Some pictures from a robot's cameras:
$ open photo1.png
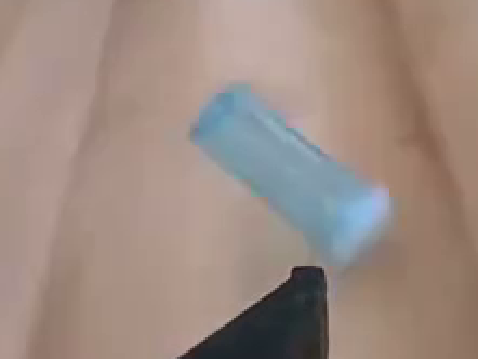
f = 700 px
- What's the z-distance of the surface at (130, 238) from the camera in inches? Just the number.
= 9.9
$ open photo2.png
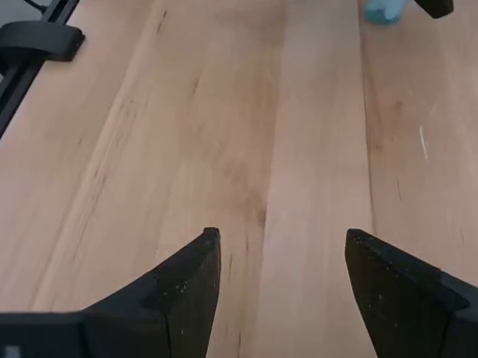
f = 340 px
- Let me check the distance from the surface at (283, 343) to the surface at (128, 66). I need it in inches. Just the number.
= 6.8
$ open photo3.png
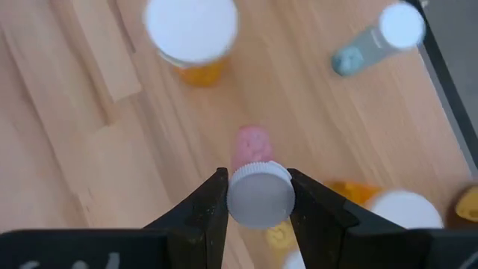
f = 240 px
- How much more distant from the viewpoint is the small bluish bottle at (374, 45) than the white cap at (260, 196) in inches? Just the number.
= 2.3
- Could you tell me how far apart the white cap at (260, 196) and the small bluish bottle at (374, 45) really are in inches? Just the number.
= 4.7
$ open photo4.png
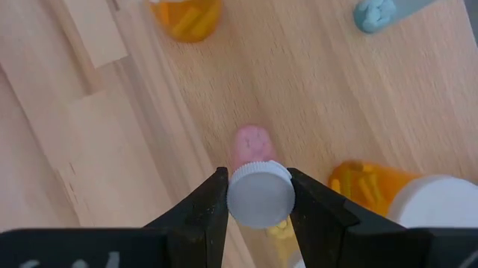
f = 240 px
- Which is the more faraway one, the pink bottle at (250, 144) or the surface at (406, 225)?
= pink bottle at (250, 144)
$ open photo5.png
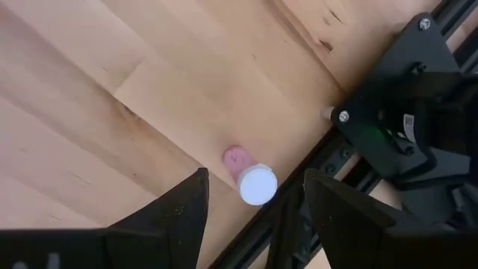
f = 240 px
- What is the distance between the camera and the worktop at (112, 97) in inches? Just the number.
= 7.1
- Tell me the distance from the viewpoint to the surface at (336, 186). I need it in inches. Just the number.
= 3.4
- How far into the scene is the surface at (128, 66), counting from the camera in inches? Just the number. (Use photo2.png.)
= 8.1
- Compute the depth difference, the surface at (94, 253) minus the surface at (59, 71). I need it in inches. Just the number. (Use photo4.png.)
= -9.5
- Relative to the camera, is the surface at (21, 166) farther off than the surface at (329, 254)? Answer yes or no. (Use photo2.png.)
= Yes
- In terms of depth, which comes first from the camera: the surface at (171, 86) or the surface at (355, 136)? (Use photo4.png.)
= surface at (355, 136)
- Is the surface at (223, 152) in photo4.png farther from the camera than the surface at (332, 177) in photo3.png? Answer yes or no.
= No
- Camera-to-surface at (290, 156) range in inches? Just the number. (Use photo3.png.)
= 7.3
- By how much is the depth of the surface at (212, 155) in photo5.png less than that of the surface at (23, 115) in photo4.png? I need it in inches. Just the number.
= 2.6
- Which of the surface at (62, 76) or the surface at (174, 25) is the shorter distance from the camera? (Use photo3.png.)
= surface at (174, 25)
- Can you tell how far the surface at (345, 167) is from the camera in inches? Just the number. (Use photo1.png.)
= 10.0
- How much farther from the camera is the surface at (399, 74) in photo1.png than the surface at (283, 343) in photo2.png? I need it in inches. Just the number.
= 6.7
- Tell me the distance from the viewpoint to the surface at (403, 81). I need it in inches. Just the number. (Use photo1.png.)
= 11.4
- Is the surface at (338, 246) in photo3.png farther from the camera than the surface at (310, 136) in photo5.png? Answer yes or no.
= No
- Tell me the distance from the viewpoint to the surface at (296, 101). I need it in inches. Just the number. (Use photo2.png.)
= 7.0
